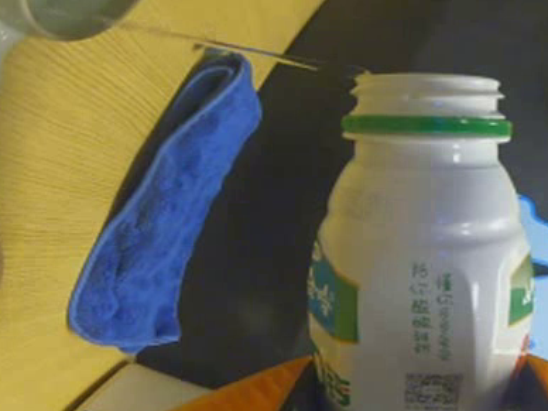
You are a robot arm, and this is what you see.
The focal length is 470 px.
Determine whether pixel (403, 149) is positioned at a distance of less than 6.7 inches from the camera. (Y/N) Y
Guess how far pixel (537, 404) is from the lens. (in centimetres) roughly 9.6 centimetres
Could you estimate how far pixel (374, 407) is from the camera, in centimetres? roughly 10.5 centimetres
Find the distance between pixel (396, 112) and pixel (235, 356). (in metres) roughly 0.487 metres
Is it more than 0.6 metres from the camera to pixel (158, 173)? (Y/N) N
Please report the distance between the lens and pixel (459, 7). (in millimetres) roughly 559 millimetres
